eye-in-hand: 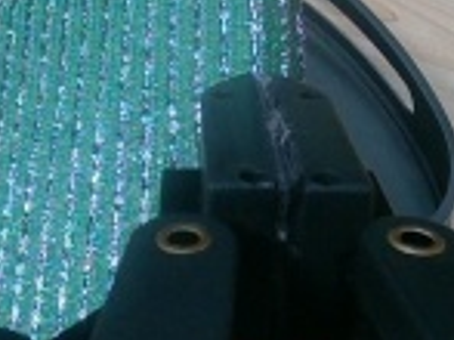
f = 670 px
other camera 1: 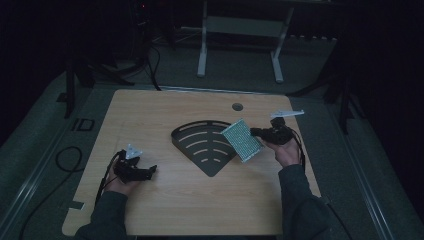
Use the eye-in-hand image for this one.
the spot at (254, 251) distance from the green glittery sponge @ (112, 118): 6.9 centimeters.
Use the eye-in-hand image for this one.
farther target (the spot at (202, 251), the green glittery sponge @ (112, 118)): The green glittery sponge @ (112, 118).
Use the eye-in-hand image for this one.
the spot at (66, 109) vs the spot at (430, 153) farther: The spot at (430, 153).
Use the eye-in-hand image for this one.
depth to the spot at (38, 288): 13.6 centimeters.
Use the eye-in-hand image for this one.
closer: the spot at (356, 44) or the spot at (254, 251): The spot at (254, 251).
